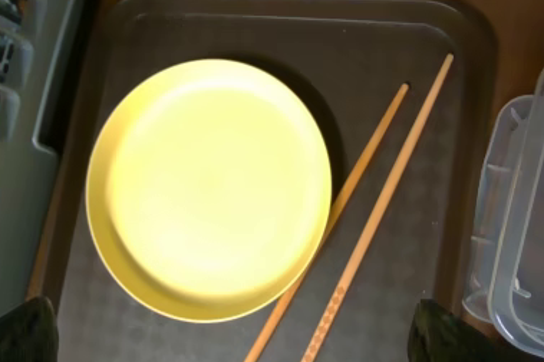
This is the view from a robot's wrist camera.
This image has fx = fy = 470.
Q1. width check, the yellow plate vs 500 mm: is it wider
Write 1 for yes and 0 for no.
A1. 0

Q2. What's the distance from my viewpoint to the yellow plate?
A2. 345 mm.

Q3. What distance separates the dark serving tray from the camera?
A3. 328 mm.

